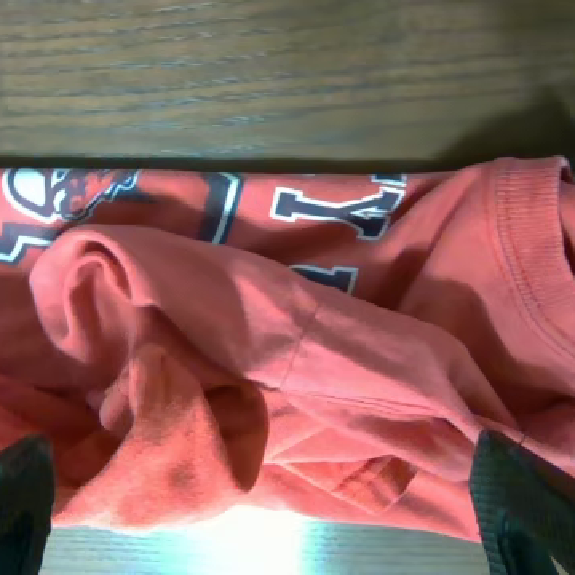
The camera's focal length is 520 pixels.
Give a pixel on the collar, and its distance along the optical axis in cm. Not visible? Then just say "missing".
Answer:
[551, 272], 16.6 cm
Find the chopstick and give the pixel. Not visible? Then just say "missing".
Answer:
missing
